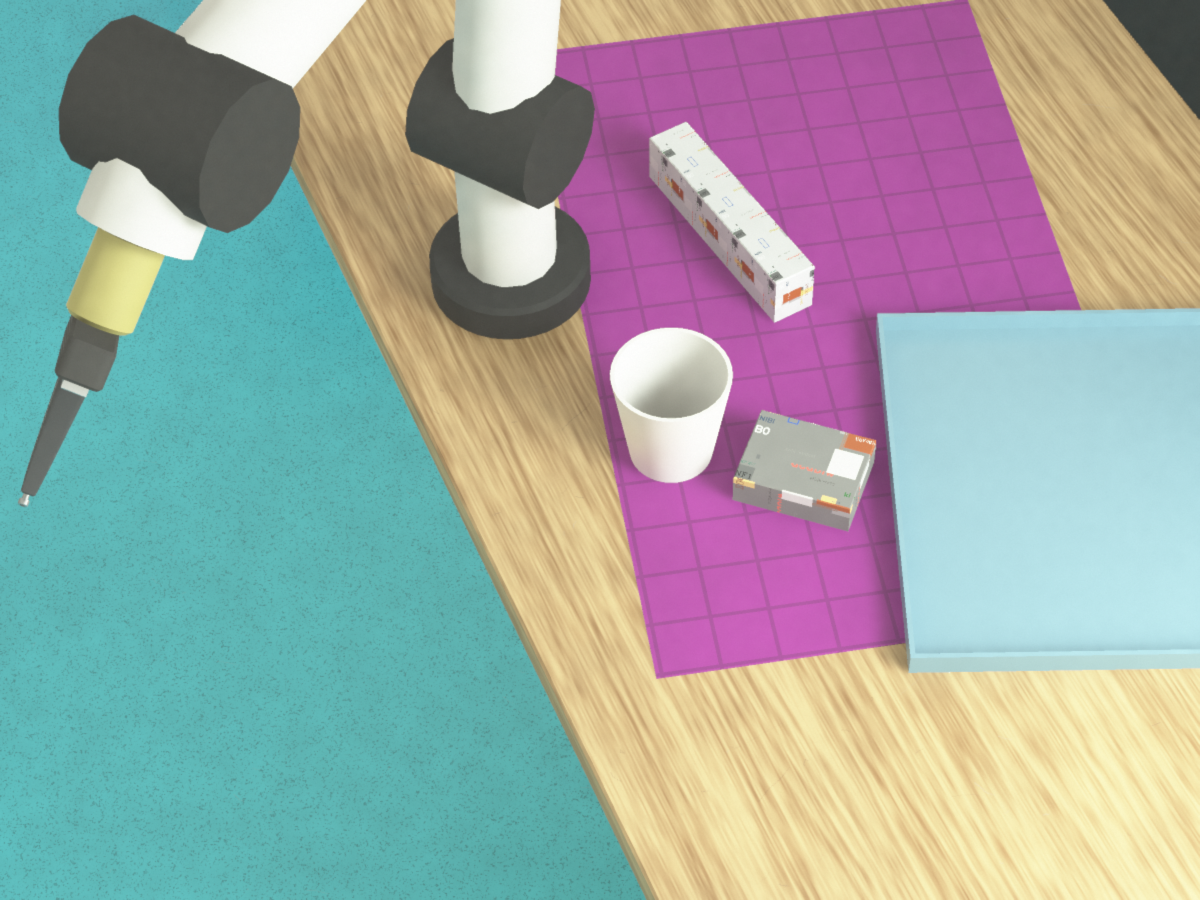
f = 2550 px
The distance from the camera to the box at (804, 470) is 6.0 ft.
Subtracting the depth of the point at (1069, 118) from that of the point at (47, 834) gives 1.8 ft.
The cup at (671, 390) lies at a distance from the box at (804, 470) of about 0.4 ft.
